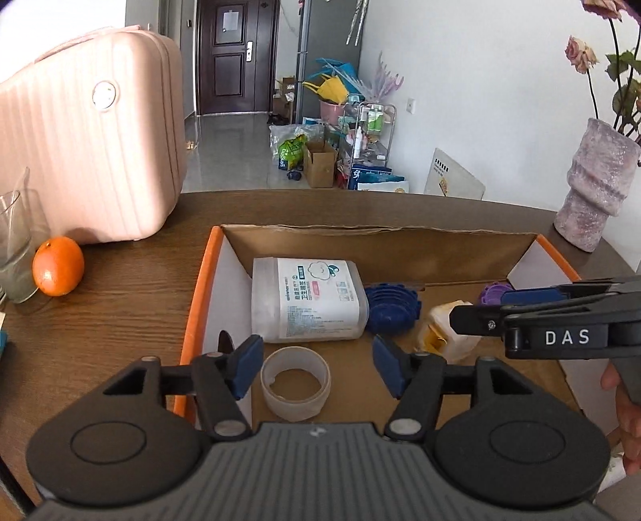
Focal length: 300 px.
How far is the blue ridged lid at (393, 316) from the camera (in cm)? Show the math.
Actual span ≈ 4.5 cm
Opposite edges: (392, 283), (394, 336)
Apparent span = √((394 - 392)² + (336 - 283)²) = 53 px
Distance from the camera = focal length × actual span / apparent span = 300 × 4.5 / 53 = 25.5 cm
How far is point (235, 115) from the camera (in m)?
3.865
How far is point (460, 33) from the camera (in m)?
0.917
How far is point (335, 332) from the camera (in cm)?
21.3
